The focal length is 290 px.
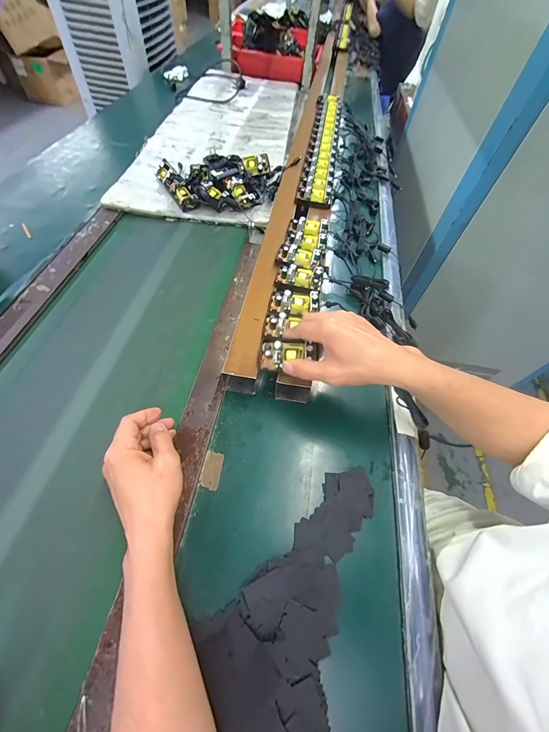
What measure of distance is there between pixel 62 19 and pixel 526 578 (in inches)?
99.28

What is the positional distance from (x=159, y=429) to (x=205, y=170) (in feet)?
2.218

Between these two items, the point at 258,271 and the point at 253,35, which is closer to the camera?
the point at 258,271

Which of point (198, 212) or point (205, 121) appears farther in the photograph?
point (205, 121)

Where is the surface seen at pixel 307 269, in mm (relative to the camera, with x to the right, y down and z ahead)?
(59, -171, 517)

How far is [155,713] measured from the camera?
221 millimetres

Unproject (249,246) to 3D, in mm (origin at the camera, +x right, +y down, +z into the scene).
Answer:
(-56, -270, 661)

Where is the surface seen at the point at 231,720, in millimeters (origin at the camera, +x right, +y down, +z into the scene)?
(-38, 308, 255)

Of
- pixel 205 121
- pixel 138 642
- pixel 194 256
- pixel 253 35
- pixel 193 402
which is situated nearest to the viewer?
pixel 138 642

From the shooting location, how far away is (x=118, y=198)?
2.286ft

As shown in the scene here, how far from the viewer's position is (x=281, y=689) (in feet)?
0.870

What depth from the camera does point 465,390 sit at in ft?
1.117

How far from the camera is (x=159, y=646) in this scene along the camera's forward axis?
0.795 feet

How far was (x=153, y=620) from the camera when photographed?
24.9cm

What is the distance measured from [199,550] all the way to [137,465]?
12.4 centimetres

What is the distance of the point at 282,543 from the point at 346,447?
0.152 meters

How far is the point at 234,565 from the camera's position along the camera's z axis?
33.0cm

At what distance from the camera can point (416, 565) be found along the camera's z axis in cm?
32.7

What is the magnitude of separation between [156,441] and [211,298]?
29.9cm

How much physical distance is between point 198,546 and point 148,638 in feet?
0.323

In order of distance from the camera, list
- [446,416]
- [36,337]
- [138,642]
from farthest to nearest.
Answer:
[36,337]
[446,416]
[138,642]

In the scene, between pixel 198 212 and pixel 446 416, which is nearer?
pixel 446 416

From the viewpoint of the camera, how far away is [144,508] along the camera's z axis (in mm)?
297
